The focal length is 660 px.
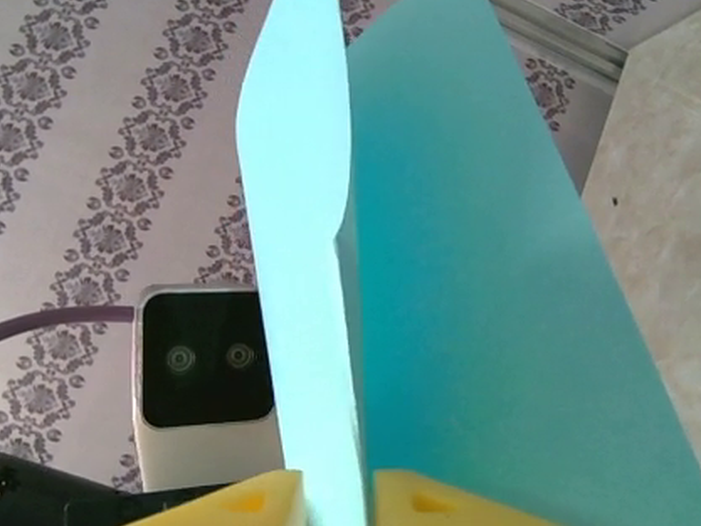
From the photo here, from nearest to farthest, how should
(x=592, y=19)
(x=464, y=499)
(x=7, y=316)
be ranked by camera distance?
(x=464, y=499) → (x=7, y=316) → (x=592, y=19)

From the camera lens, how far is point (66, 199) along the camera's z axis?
0.68m

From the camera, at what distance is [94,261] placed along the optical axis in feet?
2.25

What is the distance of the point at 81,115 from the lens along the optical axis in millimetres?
684

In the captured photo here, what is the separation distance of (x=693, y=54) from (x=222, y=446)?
64.4 cm

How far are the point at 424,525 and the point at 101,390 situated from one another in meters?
0.67

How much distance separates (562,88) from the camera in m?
0.79

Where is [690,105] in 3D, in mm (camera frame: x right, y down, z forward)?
(319, -149, 622)

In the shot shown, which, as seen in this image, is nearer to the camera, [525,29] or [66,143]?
[66,143]

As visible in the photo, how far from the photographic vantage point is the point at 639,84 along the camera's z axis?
727 mm

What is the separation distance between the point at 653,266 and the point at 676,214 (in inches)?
1.95

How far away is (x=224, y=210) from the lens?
0.71 meters

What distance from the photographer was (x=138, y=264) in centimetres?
69.3

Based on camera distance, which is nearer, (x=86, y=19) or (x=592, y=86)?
(x=86, y=19)

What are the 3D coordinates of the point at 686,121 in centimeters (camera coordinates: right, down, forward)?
(31.4, -13.2, 61.7)

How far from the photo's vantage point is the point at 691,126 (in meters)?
0.61

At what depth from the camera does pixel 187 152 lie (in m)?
0.71

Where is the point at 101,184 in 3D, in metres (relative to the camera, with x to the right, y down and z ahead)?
(-0.262, -0.083, 0.687)

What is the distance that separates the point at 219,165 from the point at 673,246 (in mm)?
452

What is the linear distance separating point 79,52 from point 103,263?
0.734 feet

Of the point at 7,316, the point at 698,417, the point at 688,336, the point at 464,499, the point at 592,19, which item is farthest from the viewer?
the point at 592,19

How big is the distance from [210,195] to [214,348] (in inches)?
21.36

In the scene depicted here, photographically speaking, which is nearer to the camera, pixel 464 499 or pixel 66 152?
pixel 464 499
